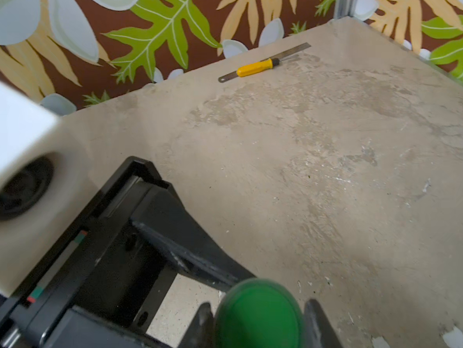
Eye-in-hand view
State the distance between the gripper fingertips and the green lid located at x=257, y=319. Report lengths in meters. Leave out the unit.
0.005
